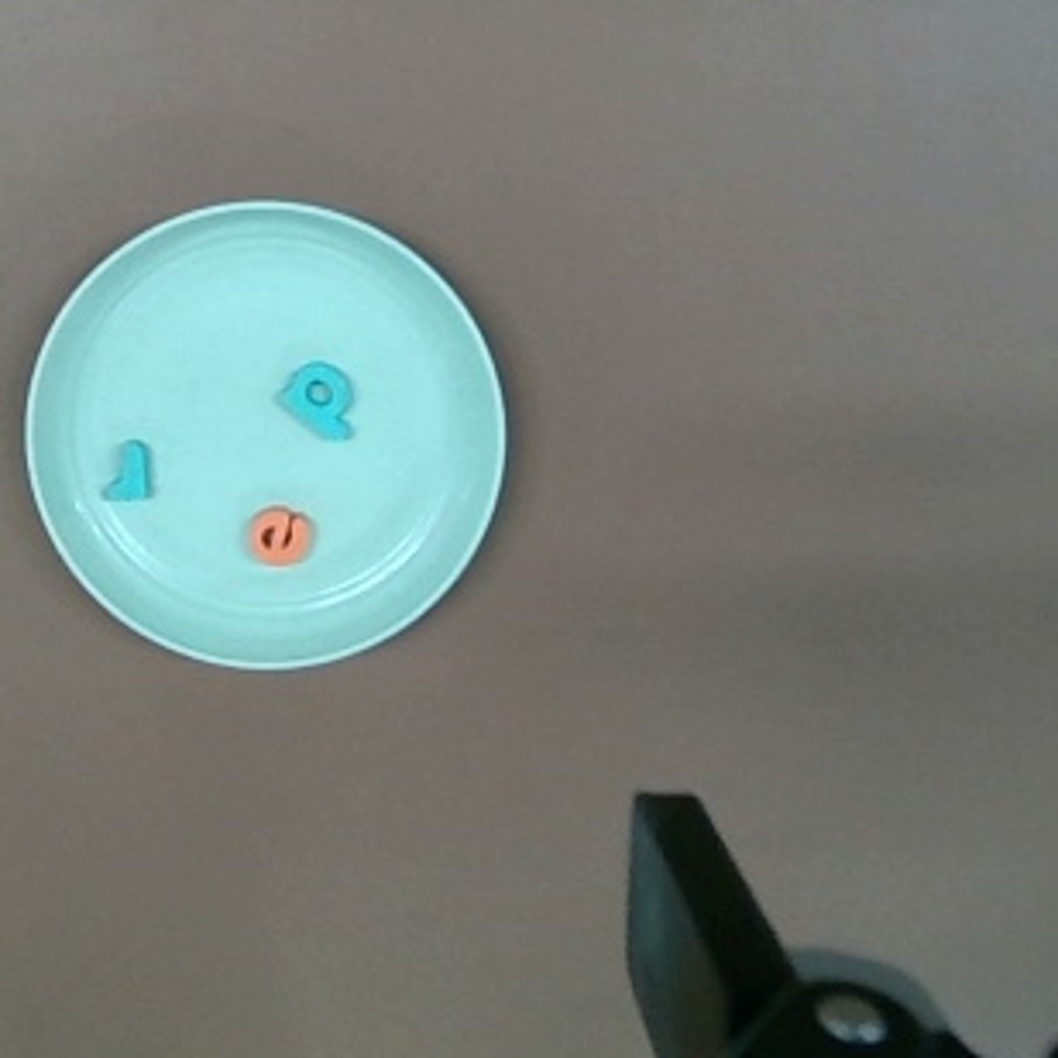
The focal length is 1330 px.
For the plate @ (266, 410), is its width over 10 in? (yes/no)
no
